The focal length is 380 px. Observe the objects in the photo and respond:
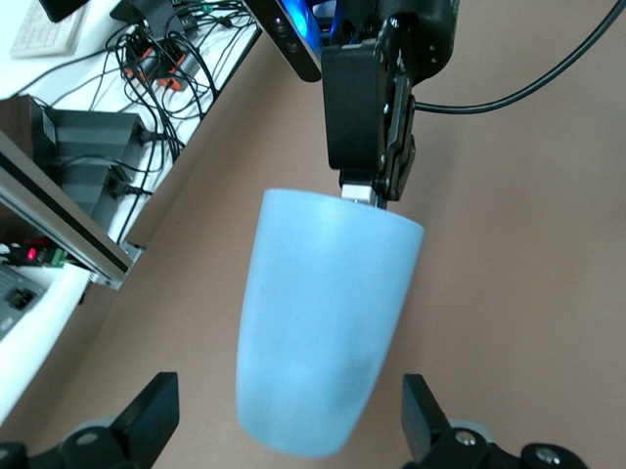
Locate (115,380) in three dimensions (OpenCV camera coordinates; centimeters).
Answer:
(-27.5, 19.5, 51.7)

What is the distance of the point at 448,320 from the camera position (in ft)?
1.748

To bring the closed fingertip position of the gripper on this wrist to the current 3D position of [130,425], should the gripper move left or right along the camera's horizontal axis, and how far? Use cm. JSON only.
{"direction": "left", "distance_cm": 4.6}

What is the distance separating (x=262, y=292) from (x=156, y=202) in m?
0.490

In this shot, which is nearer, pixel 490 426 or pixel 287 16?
pixel 287 16

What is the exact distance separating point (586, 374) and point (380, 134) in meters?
0.476

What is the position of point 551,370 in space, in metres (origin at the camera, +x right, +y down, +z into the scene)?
(0.313, 0.176, 0.501)

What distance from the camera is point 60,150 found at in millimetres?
646

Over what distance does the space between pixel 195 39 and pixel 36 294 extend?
0.601 metres

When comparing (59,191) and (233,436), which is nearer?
(59,191)

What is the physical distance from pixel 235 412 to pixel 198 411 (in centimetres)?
5.0

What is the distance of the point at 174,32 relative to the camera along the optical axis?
781 mm

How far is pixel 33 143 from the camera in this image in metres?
0.583

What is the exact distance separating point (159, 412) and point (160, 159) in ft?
2.092

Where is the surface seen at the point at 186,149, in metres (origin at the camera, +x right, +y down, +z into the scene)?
(-0.240, -0.165, 0.700)

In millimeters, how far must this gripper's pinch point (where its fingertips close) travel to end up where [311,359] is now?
50

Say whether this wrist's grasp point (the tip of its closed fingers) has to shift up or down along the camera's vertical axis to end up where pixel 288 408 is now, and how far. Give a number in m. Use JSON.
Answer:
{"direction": "down", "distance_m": 0.036}

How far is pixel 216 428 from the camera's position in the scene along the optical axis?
1.612 feet

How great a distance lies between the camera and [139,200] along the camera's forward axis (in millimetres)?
650

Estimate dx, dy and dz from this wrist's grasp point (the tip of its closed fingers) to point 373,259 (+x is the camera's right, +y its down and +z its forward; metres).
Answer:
(0.042, -0.051, 0.046)

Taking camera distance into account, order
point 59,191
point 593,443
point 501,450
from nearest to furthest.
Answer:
point 501,450 → point 59,191 → point 593,443

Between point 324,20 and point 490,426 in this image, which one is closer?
point 324,20

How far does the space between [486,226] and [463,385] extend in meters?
0.244

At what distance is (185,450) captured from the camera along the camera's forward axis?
1.571 feet

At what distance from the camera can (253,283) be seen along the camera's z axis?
240mm

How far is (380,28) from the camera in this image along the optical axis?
0.241 metres

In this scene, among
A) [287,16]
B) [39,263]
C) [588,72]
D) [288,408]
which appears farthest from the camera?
[588,72]
